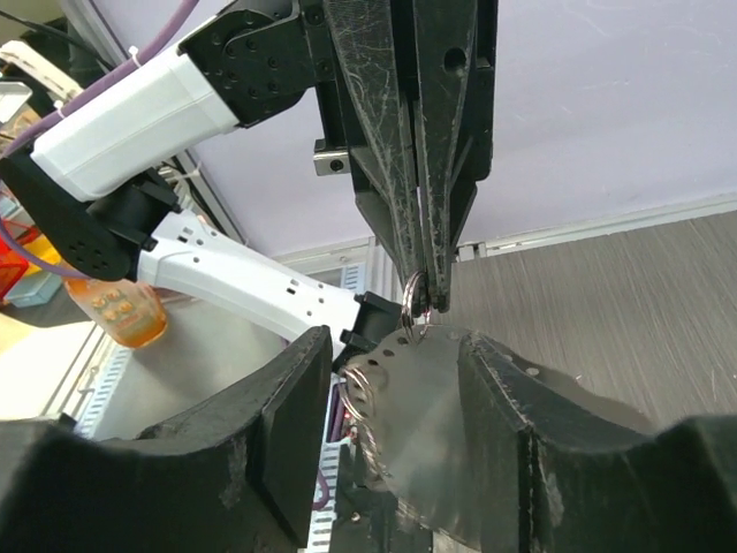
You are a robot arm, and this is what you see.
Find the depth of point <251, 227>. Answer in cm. Approximately 81.2 centimeters.
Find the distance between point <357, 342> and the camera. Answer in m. Approximately 0.458 meters.
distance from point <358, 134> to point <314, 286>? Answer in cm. Approximately 29.7 centimeters.
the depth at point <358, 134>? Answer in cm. Approximately 19.2 centimeters.
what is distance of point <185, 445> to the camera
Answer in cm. Approximately 6.6 centimeters.
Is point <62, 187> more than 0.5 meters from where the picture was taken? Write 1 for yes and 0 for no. 0
